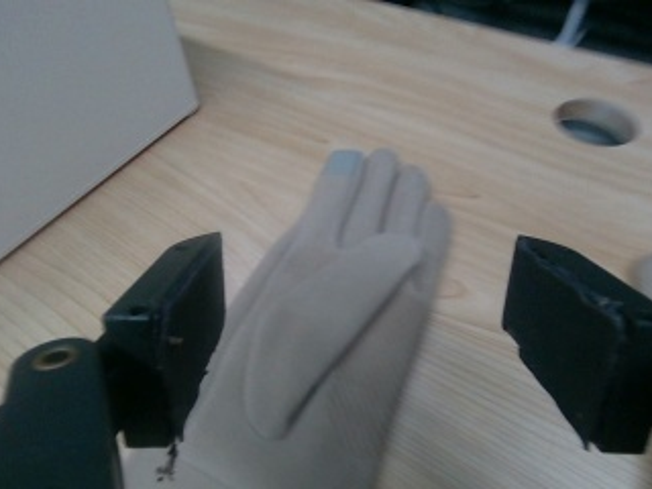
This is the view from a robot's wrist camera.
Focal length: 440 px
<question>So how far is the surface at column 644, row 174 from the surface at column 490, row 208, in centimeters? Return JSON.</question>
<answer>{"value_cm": 9.9}</answer>
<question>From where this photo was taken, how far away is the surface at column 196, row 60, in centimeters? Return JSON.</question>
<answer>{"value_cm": 35.0}</answer>
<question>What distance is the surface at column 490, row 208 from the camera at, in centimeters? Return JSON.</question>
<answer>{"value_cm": 24.5}</answer>
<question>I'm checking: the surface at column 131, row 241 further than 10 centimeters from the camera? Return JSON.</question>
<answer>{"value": true}</answer>
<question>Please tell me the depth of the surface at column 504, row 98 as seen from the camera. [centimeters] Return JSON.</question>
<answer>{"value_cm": 30.8}</answer>
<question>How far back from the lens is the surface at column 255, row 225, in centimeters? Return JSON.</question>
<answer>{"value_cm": 24.3}</answer>
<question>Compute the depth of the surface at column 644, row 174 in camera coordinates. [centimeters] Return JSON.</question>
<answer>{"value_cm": 25.9}</answer>
